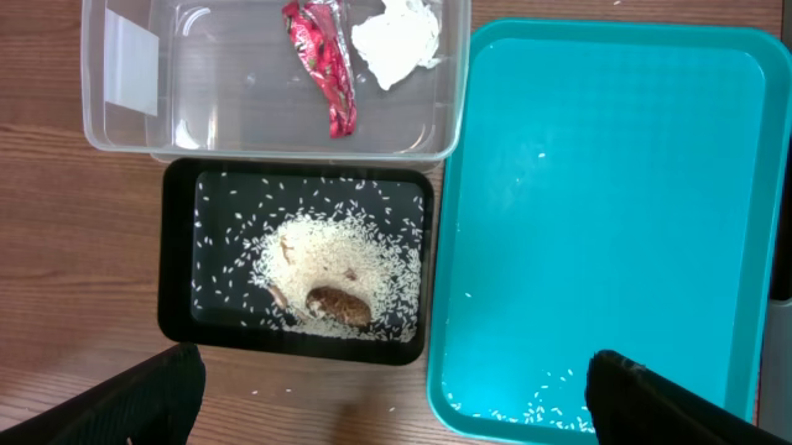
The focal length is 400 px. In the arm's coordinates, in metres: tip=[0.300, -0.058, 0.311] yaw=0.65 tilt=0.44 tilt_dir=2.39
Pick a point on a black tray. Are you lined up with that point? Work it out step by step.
Black tray: pixel (202, 320)
Going straight down, the gripper lands at: (421, 251)
Gap right in the image ≈ -0.238 m
Gap up in the image ≈ -0.080 m
Image right, in the arm's axes = (cos(yaw), sin(yaw)) = (cos(0.65), sin(0.65)) = (0.796, 0.605)
Image up, in the arm's axes = (-sin(yaw), cos(yaw)) = (-0.605, 0.796)
Move = gap right · image right + gap up · image up = -0.238 · (0.796, 0.605) + (-0.080) · (-0.605, 0.796) = (-0.141, -0.208) m
Goal = tip + move = (0.300, -0.058) + (-0.141, -0.208) = (0.159, -0.266) m
Length of the move = √((-0.141)² + (-0.208)²) = 0.251 m
Lined up (within 0.02 m)? 0.251 ≥ 0.02, so no
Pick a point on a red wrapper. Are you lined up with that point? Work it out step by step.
Red wrapper: pixel (314, 20)
Going straight down, the gripper lands at: (421, 251)
Gap right in the image ≈ -0.102 m
Gap up in the image ≈ 0.221 m
Image right, in the arm's axes = (cos(yaw), sin(yaw)) = (cos(0.65), sin(0.65)) = (0.796, 0.605)
Image up, in the arm's axes = (-sin(yaw), cos(yaw)) = (-0.605, 0.796)
Move = gap right · image right + gap up · image up = -0.102 · (0.796, 0.605) + 0.221 · (-0.605, 0.796) = (-0.215, 0.114) m
Goal = tip + move = (0.300, -0.058) + (-0.215, 0.114) = (0.085, 0.056) m
Length of the move = √((-0.215)² + 0.114²) = 0.243 m
Lined up (within 0.02 m)? 0.243 ≥ 0.02, so no
